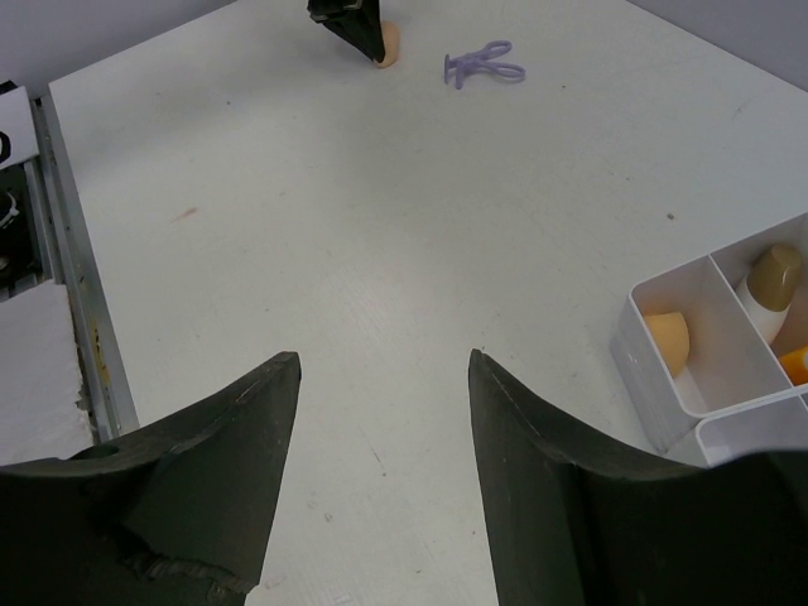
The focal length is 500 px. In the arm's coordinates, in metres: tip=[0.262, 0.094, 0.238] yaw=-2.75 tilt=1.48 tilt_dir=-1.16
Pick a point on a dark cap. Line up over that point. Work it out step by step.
Dark cap: pixel (772, 285)
Going straight down, the gripper lands at: (435, 518)
Offset right in the image ≈ 0.206 m
Offset up in the image ≈ 0.103 m
Image right, in the arm's axes = (cos(yaw), sin(yaw)) = (cos(-2.75), sin(-2.75)) = (-0.924, -0.382)
Image up, in the arm's axes = (-sin(yaw), cos(yaw)) = (0.382, -0.924)
Move = offset right × image right + offset up × image up = 0.206 × (-0.924, -0.382) + 0.103 × (0.382, -0.924) = (-0.151, -0.174) m
New position = tip + move = (0.262, 0.094) + (-0.151, -0.174) = (0.111, -0.080) m
Distance to move = √((-0.151)² + (-0.174)²) = 0.230 m
Lined up before moving (within 0.02 m)? 0.230 ≥ 0.02, so no
